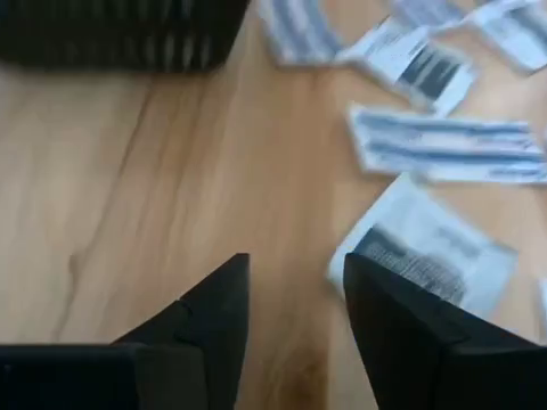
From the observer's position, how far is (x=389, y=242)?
0.13m

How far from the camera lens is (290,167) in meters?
0.14

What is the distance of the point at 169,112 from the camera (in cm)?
14.2

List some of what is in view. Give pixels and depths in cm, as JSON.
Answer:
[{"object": "square packet", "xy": [423, 245], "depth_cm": 13.0}]

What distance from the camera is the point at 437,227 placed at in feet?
0.44

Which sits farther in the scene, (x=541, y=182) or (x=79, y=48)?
(x=541, y=182)

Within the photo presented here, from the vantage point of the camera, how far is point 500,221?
0.14m

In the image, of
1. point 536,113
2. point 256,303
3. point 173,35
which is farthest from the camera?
point 536,113

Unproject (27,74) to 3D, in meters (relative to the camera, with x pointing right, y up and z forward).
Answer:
(-0.095, 0.050, 0.139)

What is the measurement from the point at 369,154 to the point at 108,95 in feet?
0.34

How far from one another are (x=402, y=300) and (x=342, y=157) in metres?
0.08

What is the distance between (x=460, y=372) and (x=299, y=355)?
0.06m

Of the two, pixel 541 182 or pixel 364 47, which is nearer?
pixel 541 182

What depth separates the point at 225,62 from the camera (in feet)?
0.53

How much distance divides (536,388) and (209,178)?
10.7 centimetres

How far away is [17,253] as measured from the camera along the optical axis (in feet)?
0.35

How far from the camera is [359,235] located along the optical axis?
0.418 ft

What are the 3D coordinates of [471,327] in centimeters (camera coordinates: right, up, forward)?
(3.4, -2.1, 6.4)
